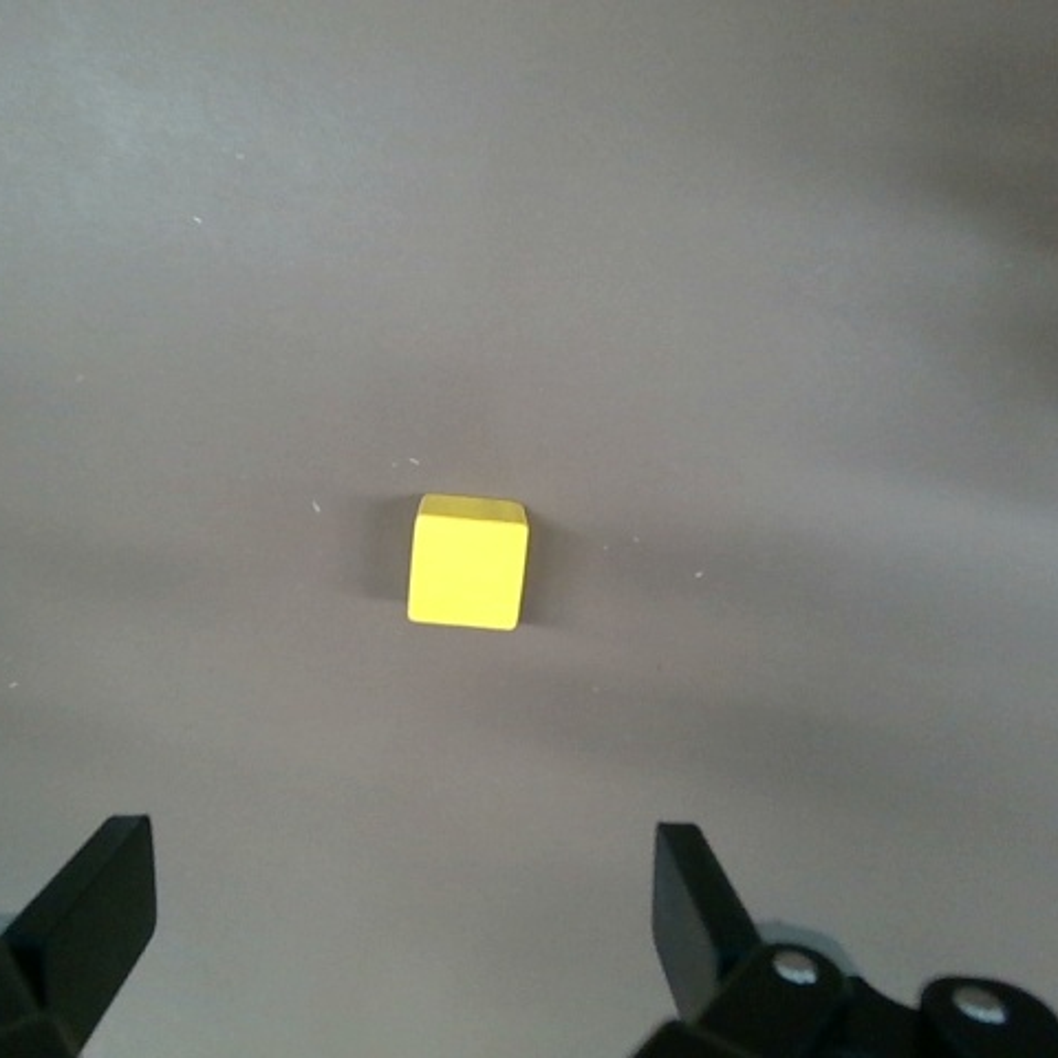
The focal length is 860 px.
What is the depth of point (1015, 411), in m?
0.400
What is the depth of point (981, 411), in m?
0.401
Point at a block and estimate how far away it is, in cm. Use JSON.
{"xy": [468, 563], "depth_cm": 37.5}
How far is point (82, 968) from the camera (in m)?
0.122
